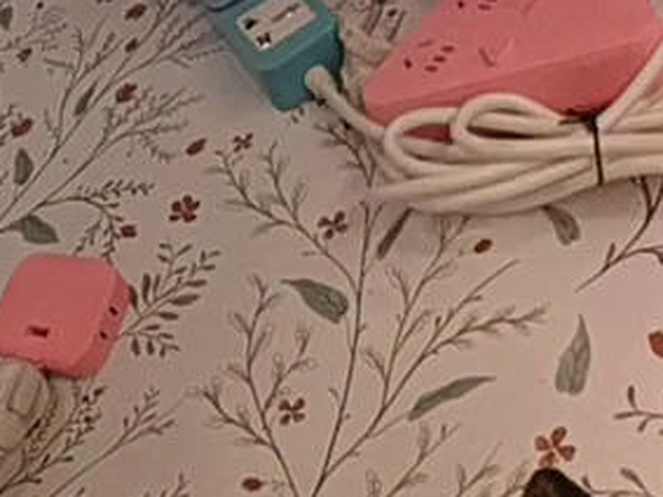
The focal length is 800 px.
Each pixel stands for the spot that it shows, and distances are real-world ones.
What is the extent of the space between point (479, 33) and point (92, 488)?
0.846 feet

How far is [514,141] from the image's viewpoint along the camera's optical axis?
0.31 meters

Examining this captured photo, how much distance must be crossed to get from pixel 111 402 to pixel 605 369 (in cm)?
20.6

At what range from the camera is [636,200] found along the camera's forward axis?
316 millimetres

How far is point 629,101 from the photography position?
0.31 m

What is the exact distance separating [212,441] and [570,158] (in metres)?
0.18

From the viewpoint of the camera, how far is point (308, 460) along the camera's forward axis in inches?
11.93

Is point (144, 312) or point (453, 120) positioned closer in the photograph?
point (453, 120)

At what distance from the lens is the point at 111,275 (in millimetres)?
361

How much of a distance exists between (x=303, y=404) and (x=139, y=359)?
8.2 cm

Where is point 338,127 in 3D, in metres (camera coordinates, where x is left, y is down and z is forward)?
(-0.004, -0.058, 0.386)

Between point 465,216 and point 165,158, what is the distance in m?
0.17

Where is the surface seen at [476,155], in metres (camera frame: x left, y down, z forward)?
(-0.059, -0.036, 0.319)

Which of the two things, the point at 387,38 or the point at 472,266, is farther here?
the point at 387,38

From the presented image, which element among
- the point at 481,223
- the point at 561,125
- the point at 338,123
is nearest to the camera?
the point at 561,125

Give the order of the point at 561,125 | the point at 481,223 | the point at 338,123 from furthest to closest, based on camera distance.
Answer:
the point at 338,123
the point at 481,223
the point at 561,125

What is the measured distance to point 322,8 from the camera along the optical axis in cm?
39.4

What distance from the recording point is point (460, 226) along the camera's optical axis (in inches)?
13.26

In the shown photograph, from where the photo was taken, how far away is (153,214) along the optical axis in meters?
0.39

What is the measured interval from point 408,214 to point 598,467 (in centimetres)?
13.7

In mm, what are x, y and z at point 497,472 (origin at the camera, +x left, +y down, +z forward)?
(-61, 81, 279)

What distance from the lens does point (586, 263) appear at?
31.0 centimetres

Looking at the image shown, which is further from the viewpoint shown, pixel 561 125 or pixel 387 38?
pixel 387 38
